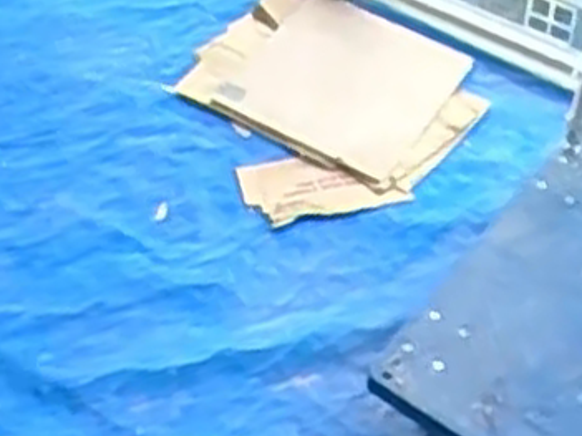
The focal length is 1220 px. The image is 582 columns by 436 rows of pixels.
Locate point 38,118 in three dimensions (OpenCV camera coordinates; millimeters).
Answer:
(-501, -199, 2475)

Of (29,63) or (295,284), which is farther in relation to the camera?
(29,63)

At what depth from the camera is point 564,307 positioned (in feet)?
6.900

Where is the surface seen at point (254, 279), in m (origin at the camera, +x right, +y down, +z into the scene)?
(-0.067, 0.113, 2.276)

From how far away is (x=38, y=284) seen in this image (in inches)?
86.51

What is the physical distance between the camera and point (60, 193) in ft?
7.705

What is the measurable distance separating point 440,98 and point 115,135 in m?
0.695

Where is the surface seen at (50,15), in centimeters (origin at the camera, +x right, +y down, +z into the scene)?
(-51.2, -43.3, 263.9)

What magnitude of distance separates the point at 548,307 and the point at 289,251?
513mm

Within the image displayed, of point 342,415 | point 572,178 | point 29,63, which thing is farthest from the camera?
point 29,63

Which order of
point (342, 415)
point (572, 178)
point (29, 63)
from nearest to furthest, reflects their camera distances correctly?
point (342, 415), point (572, 178), point (29, 63)

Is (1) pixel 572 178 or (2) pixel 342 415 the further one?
(1) pixel 572 178

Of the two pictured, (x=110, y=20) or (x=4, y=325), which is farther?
(x=110, y=20)

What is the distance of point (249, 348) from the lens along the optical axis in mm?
2170

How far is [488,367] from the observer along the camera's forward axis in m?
2.015

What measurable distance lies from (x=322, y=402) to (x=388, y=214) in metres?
0.433

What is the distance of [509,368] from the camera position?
6.604ft

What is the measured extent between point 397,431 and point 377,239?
0.406 m

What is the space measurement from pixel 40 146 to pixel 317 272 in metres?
0.607

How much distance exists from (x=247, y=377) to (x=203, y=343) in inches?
4.04

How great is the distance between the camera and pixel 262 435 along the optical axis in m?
2.075

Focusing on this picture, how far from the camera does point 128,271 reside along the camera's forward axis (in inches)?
88.14

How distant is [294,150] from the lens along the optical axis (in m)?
2.490
